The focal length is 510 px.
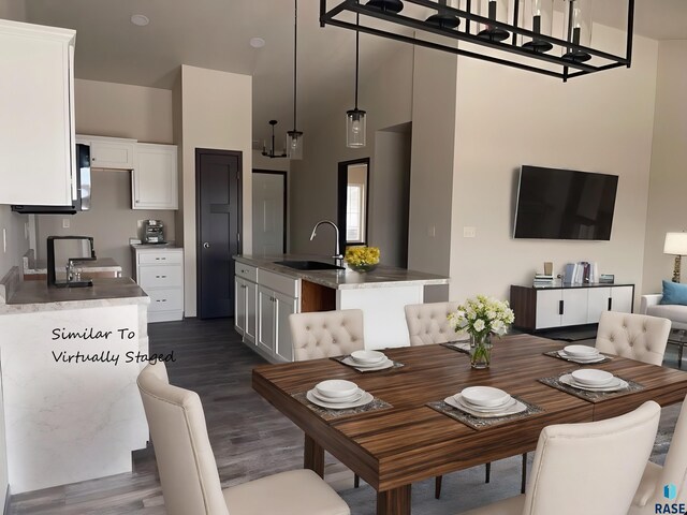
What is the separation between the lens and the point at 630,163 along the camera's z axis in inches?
267

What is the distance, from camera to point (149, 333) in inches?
231

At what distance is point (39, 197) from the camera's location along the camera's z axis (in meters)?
2.29

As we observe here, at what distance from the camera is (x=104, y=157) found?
20.6ft

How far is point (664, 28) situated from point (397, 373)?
21.1 feet

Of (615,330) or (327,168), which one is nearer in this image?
(615,330)

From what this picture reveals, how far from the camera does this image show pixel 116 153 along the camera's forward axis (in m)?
6.35

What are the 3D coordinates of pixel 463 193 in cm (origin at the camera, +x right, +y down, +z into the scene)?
(132, -71, 570)

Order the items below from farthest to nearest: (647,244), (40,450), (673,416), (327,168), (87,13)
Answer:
1. (327,168)
2. (647,244)
3. (87,13)
4. (673,416)
5. (40,450)

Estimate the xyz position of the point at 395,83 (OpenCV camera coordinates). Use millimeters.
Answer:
(672, -2253, 6648)

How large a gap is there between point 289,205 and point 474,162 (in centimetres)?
458

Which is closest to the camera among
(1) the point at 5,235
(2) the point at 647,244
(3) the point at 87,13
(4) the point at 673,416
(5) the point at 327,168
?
(1) the point at 5,235

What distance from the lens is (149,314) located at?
6414mm

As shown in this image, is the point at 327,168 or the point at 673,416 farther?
the point at 327,168

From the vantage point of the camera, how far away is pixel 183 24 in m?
5.46

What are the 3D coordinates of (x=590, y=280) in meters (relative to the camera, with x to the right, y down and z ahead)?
(3.07, 0.29, 6.39)

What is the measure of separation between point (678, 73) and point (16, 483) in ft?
26.1

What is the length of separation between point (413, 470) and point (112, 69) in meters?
6.43

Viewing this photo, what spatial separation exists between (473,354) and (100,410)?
1861 mm

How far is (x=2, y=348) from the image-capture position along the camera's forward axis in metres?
2.35

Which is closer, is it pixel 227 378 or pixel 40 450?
pixel 40 450

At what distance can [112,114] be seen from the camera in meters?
6.65

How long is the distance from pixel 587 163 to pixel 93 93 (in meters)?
6.30
